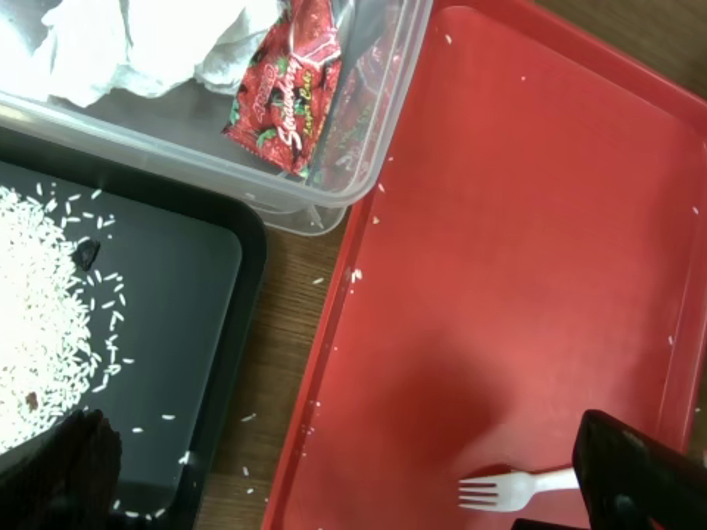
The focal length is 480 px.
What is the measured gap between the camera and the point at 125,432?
0.253m

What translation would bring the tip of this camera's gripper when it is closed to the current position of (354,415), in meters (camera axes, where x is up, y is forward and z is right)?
(-0.058, 0.197, 0.003)

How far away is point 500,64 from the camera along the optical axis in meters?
0.335

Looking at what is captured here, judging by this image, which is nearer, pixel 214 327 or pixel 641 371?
pixel 214 327

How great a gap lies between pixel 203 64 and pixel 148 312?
0.136 meters

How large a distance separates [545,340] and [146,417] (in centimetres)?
26.2

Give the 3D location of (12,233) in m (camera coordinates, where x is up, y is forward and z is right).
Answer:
(0.016, 0.239, -0.173)

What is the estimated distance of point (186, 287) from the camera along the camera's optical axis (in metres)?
0.266

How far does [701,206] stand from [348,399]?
0.329 metres

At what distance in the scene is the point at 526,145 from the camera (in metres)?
0.339

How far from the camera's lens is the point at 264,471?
275 mm

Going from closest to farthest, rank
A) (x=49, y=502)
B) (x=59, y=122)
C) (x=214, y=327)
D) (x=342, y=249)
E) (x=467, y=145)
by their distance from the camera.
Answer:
(x=49, y=502)
(x=59, y=122)
(x=214, y=327)
(x=342, y=249)
(x=467, y=145)

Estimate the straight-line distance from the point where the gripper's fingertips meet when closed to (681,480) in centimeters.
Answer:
5.6

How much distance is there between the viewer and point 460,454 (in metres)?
0.313

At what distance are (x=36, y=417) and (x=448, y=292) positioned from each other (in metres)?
0.244

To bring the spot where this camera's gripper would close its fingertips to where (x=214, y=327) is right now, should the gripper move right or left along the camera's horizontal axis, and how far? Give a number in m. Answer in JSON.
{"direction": "left", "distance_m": 0.077}

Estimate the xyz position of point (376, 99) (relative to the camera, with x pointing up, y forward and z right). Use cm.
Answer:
(6.9, 19.9, 1.0)

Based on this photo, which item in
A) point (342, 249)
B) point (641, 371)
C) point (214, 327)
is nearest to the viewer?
point (214, 327)

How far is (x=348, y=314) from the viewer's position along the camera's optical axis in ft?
0.962

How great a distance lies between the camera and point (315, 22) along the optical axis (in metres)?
0.278

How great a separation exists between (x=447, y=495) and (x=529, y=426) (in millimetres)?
75

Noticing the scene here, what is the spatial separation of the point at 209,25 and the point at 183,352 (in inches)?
6.79

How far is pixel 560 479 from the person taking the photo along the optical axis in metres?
0.333

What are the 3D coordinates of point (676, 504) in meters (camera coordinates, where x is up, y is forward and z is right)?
(-0.034, 0.067, 0.045)

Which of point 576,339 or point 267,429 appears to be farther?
point 576,339

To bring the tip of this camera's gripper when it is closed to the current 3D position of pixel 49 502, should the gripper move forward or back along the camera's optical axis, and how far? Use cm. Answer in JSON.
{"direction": "back", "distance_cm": 2.0}

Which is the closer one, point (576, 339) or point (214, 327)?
point (214, 327)
